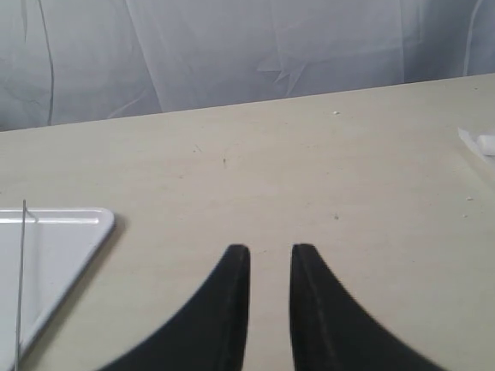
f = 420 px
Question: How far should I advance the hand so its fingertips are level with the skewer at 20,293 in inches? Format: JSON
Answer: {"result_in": 8.5}

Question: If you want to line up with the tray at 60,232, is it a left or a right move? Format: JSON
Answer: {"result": "left"}

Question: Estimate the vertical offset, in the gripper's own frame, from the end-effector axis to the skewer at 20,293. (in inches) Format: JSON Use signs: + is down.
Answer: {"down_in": 6.7}

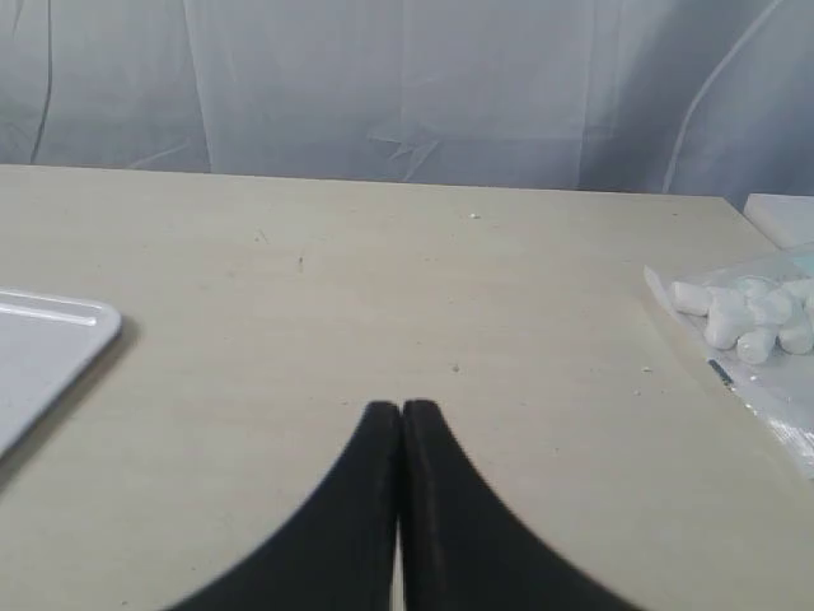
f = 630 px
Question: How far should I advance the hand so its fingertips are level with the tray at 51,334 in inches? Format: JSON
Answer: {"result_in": 11.4}

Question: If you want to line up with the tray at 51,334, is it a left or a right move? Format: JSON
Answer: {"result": "left"}

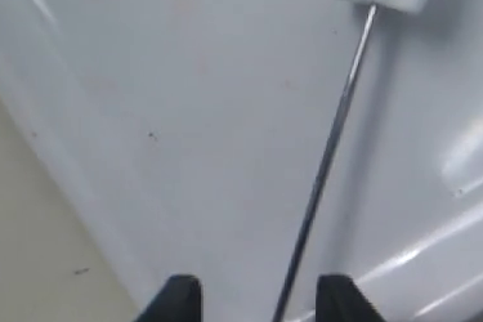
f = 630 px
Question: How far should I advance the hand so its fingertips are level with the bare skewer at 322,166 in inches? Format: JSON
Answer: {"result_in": 1.3}

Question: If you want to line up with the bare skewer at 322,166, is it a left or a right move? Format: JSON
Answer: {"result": "right"}

